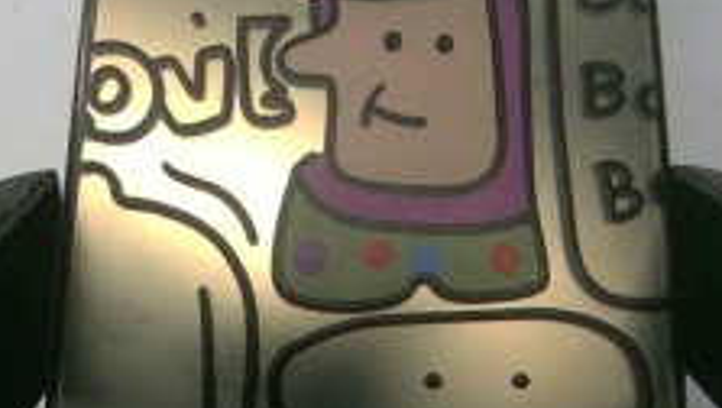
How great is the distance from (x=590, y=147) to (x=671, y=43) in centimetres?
7.9

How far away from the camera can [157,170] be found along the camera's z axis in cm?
8.1

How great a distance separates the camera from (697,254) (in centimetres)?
8.3

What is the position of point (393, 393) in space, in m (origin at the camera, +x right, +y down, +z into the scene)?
(0.003, 0.021, 0.076)

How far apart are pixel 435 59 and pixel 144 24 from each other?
3.6 cm

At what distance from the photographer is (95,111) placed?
3.25 inches

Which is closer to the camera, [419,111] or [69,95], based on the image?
[419,111]

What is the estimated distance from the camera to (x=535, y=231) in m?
0.08

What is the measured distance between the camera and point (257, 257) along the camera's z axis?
7.9cm

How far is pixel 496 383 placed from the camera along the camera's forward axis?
77 millimetres

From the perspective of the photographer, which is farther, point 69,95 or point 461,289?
point 69,95

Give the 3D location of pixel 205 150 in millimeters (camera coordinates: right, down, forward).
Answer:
(-18, -6, 81)

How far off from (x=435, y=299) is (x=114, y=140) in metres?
0.04

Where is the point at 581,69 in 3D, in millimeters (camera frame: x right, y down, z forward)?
(26, -16, 85)

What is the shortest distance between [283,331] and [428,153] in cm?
2.6

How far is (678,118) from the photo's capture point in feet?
0.47

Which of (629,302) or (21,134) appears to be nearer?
(629,302)

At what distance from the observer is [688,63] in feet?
0.48

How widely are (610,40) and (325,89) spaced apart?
3.5 cm

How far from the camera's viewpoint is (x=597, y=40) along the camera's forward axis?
0.284ft
